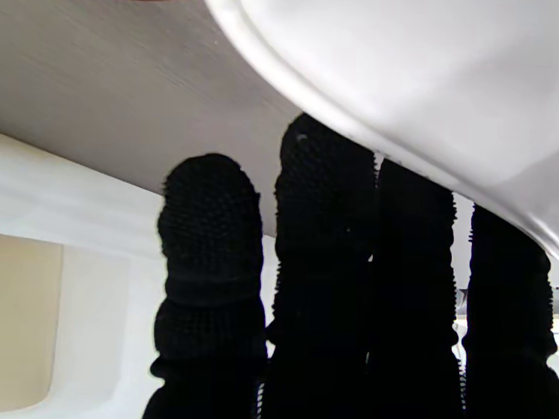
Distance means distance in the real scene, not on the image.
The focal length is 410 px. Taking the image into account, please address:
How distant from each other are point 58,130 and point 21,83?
0.188ft

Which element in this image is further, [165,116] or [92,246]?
[92,246]

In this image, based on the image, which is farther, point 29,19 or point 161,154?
point 161,154

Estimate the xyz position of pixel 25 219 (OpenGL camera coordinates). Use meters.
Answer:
(-0.180, -0.008, -0.341)

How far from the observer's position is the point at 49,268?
34.4cm

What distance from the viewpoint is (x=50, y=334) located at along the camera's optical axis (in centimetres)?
33.2

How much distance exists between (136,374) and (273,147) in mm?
230

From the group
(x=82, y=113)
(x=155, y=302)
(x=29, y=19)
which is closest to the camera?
(x=29, y=19)

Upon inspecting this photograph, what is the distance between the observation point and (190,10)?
18.2cm

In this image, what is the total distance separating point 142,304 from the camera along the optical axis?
395 millimetres

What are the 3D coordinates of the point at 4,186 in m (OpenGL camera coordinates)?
(-0.190, 0.016, -0.336)

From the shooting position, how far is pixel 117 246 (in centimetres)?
39.0

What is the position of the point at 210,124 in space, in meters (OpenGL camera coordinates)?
(-0.041, 0.053, -0.272)

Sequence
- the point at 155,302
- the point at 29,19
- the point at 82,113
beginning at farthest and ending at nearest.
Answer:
1. the point at 155,302
2. the point at 82,113
3. the point at 29,19

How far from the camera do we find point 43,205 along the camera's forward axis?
353 millimetres

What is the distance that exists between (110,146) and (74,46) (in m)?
0.118

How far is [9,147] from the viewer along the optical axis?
0.343 m

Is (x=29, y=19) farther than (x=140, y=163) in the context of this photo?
No

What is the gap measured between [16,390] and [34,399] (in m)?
0.013

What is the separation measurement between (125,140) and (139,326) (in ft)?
0.545

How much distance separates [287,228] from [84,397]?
1.025 feet

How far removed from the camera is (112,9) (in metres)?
0.192

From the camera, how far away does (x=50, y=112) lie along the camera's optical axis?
0.966 ft
